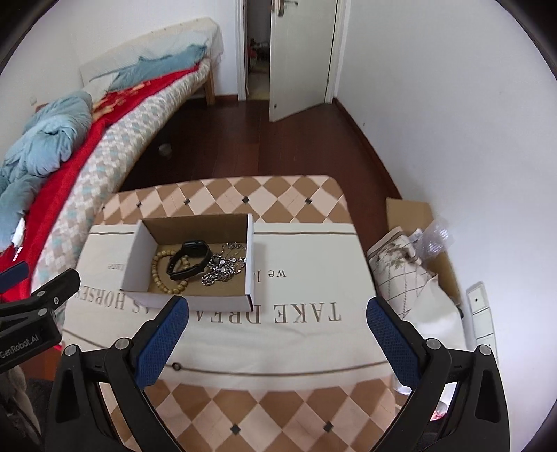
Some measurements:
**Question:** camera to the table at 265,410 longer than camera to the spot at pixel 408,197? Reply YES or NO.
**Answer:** NO.

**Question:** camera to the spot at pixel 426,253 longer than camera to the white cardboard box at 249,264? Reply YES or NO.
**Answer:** YES.

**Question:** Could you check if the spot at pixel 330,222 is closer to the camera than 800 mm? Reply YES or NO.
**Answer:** YES.

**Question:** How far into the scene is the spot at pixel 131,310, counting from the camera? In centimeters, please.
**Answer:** 27.5 cm.

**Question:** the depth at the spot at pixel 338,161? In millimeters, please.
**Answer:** Roughly 1256 mm from the viewpoint.

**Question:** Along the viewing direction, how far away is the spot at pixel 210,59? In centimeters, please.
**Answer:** Looks like 129.3 cm.

